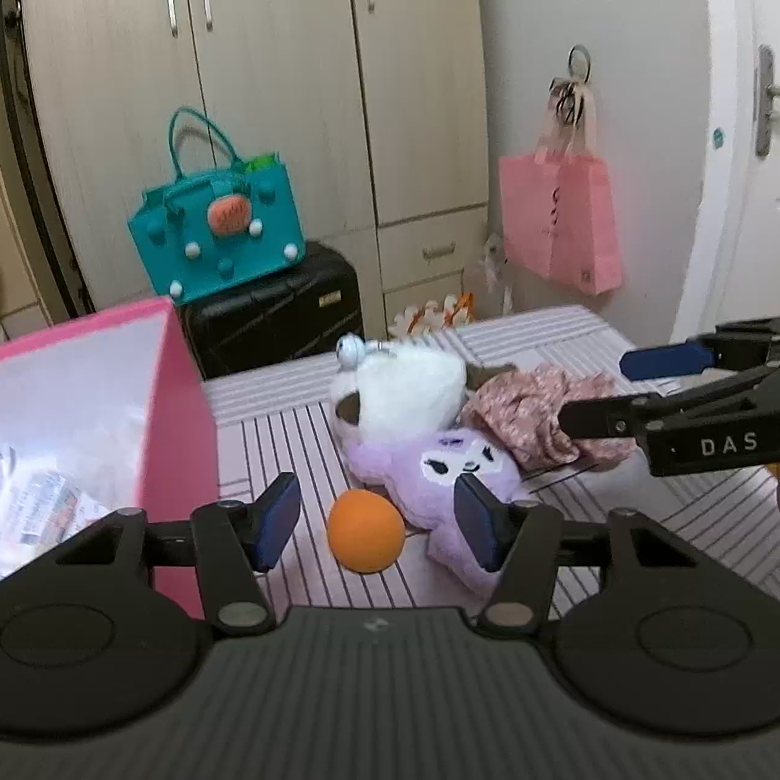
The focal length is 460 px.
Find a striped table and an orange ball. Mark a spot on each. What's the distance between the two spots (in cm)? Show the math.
Striped table: pixel (496, 342), depth ≈ 39.7 cm
Orange ball: pixel (366, 531), depth ≈ 21.6 cm
Offset in the image plane ≈ 15.6 cm
Depth offset = 39.7 − 21.6 = 18.1 cm
Straight-line distance = √(offset in the image plane² + depth offset²) = √(15.6² + 18.1²) = 23.9 cm
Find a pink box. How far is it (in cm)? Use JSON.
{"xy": [63, 415], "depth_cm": 28.5}
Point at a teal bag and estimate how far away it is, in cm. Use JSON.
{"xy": [219, 235], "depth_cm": 73.9}
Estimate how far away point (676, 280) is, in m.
0.674
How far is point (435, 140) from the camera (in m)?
1.021
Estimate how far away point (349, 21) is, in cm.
77.6
